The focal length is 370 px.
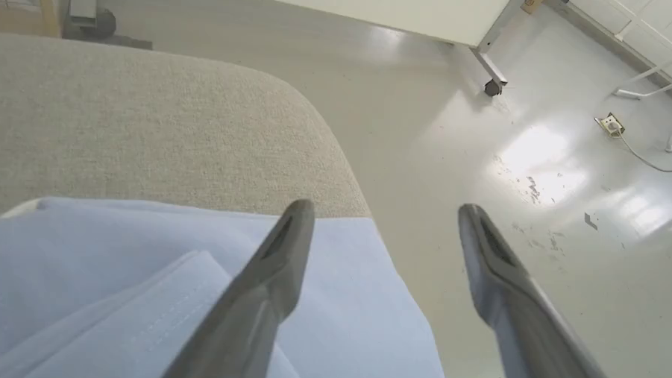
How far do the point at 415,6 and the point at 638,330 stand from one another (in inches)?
43.05

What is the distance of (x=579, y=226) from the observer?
1078mm

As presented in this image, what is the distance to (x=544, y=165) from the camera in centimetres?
122.0

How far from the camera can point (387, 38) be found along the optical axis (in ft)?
4.380

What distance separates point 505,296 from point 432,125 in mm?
1111

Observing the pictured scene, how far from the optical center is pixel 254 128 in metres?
0.316

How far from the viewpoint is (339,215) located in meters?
0.292

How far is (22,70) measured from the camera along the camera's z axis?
0.266m

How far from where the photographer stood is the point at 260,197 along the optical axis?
0.271 meters

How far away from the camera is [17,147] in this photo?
22.4 cm

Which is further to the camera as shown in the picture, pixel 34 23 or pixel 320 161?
pixel 34 23

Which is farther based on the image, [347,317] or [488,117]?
[488,117]

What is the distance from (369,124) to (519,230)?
20.30 inches

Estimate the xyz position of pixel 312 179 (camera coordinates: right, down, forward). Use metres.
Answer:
(-0.018, -0.008, 0.304)

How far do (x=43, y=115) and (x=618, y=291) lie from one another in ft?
4.129

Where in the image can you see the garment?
(118, 299)

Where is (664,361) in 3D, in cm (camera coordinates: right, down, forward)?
(83.3, 44.3, 84.7)

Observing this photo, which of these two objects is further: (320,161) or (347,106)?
(347,106)
